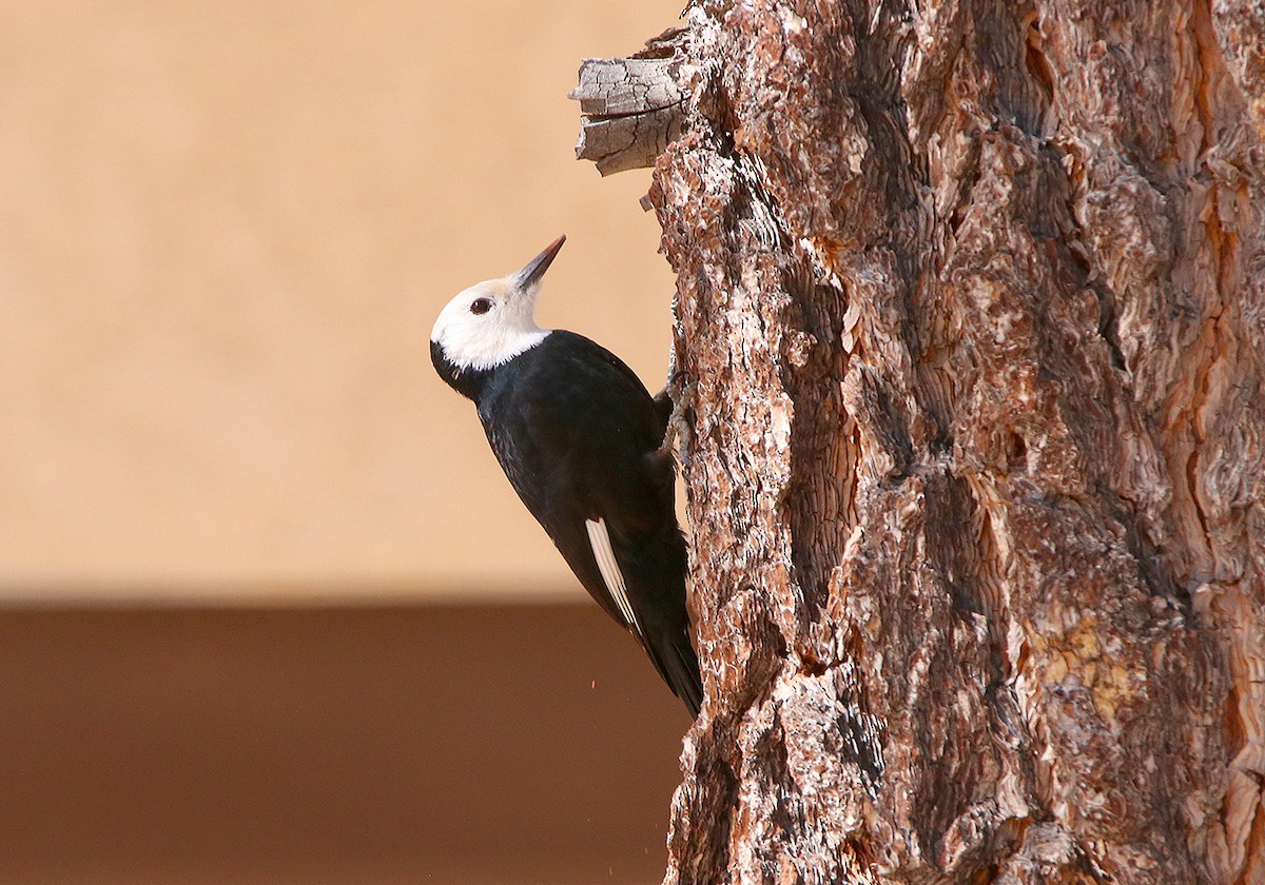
the weathered wood seen at x=630, y=106 camera range (cm)	69
the woodpecker seen at x=578, y=456 distance from the spot at pixel x=899, y=27 (cm)	29
point-to-point distance the weathered wood seen at x=630, y=106–the spot at pixel x=981, y=69 (cm)	15
deeper of the woodpecker seen at x=578, y=456 and the spot at pixel x=1173, y=259	woodpecker seen at x=578, y=456
the spot at pixel x=891, y=629 depth (from camera) (cm)	59
camera-to-spot at pixel x=899, y=27 distance (cm)	59
the spot at pixel x=981, y=69 camera distance (cm)	58
range the spot at pixel x=1173, y=259 to the spot at pixel x=891, y=629 (cm)	14
